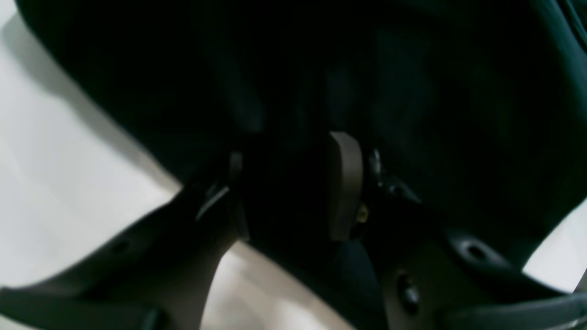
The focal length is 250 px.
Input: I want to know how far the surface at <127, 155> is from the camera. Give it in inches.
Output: approximately 6 inches
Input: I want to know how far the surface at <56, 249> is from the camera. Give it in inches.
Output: approximately 5 inches
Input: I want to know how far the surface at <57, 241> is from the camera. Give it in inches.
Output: approximately 5 inches
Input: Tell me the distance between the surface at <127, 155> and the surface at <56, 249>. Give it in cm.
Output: approximately 6 centimeters
